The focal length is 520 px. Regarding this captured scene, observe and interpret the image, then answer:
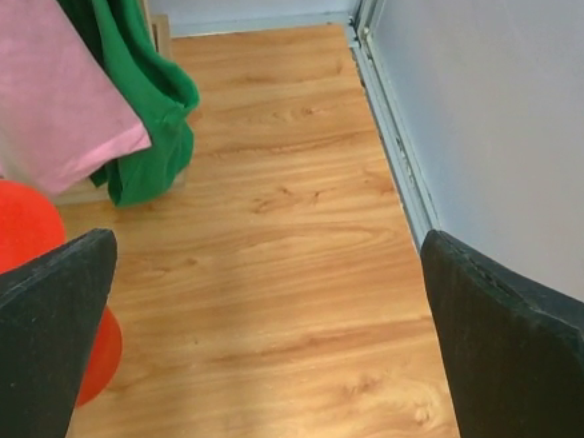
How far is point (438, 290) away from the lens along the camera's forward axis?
0.14 metres

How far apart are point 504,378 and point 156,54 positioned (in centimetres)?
32.6

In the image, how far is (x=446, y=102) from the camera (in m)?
0.61

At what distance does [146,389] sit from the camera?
1.755 feet

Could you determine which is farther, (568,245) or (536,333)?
(568,245)

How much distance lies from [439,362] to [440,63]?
1.125 ft

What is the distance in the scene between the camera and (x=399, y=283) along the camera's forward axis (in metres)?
0.61

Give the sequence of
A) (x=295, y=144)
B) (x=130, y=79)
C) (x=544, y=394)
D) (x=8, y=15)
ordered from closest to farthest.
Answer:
1. (x=544, y=394)
2. (x=8, y=15)
3. (x=130, y=79)
4. (x=295, y=144)

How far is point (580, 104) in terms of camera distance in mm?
406

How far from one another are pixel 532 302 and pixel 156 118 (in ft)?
1.15

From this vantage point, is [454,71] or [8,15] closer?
[8,15]

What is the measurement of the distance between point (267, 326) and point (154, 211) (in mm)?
188

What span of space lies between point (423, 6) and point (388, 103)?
5.93 inches

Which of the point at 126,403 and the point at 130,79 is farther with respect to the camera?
the point at 126,403

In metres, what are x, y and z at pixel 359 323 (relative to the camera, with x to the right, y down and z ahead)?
(0.074, 0.114, 0.584)

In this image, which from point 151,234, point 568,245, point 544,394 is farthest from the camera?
point 151,234

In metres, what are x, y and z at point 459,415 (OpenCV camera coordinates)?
(0.039, 0.046, 0.124)

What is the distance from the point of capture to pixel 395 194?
65.4 cm

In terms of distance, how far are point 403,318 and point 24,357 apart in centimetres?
52.6

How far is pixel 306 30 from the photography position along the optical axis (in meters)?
0.75

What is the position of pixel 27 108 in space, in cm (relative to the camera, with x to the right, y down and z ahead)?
(-17.8, -7.4, 34.1)

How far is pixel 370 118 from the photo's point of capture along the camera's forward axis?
0.70 m

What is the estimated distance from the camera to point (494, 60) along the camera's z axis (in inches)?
19.90
